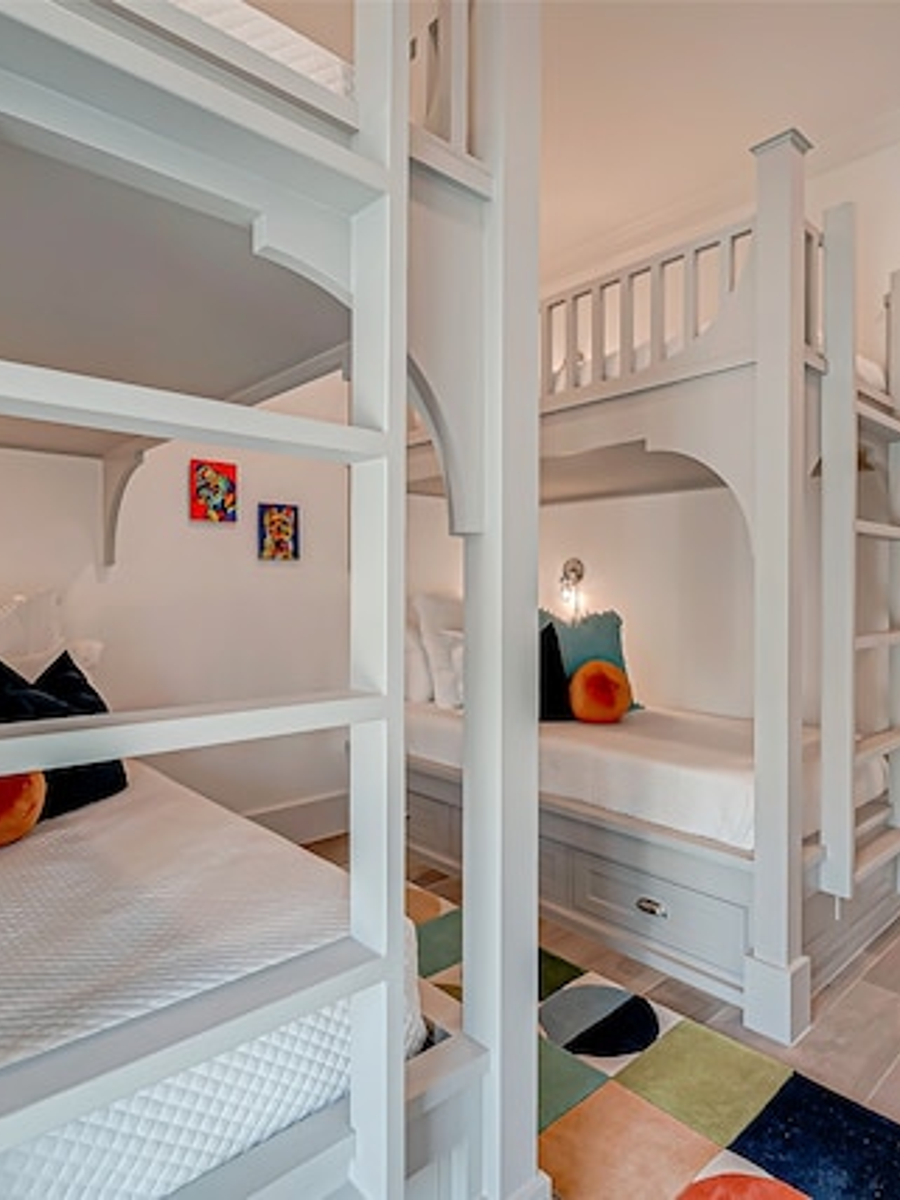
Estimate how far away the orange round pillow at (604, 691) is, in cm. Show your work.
Opposite edges: (600, 659), (600, 724)
Real size ≈ 25.5 cm
Apparent size = 724 - 659 = 65 px
Focal length ≈ 710 px
Distance = focal length · real size / apparent size = 710 · 25.5 / 65 = 278.5 cm
